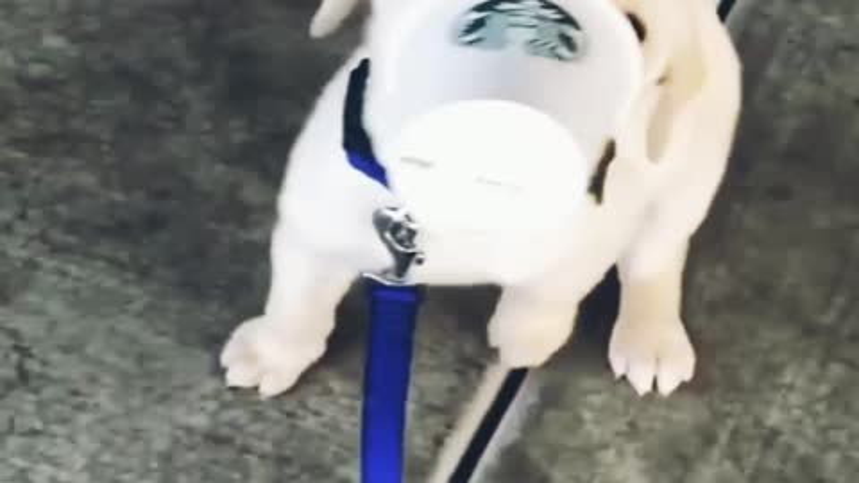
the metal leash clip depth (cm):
183
